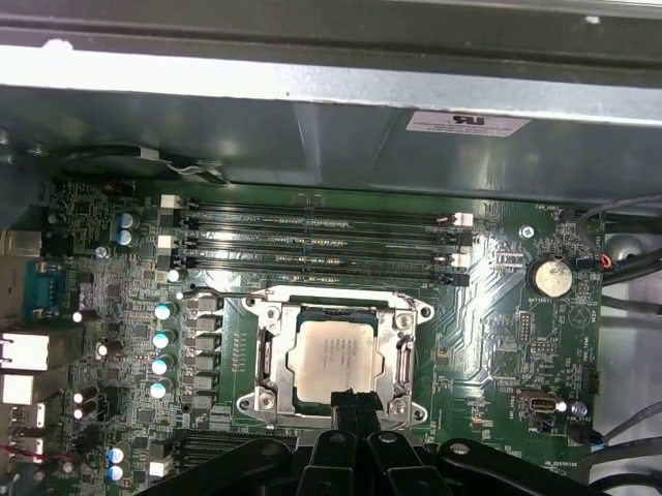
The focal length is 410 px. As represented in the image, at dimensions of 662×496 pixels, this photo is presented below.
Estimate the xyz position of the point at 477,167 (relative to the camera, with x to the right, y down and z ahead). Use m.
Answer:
(0.057, -0.033, 0.159)

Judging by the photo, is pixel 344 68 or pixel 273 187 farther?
pixel 273 187

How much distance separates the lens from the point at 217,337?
22.2 centimetres

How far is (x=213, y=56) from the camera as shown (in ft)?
0.24

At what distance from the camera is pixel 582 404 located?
222 mm

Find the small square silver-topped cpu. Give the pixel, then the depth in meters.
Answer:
(333, 357), 0.215 meters

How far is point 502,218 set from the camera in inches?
8.81

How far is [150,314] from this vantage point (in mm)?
224

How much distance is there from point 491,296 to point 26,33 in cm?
21.7

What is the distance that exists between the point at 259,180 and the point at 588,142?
0.15 metres

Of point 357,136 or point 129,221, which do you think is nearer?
point 357,136

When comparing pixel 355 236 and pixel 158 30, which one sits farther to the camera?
pixel 355 236

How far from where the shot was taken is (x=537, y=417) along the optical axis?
0.720 feet

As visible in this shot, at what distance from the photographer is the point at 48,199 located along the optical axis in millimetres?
189

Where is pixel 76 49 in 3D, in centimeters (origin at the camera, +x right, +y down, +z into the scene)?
(-4.6, -3.7, 7.3)

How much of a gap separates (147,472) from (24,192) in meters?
0.15

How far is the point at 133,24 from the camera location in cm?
7.2

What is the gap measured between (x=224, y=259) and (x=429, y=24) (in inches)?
6.85
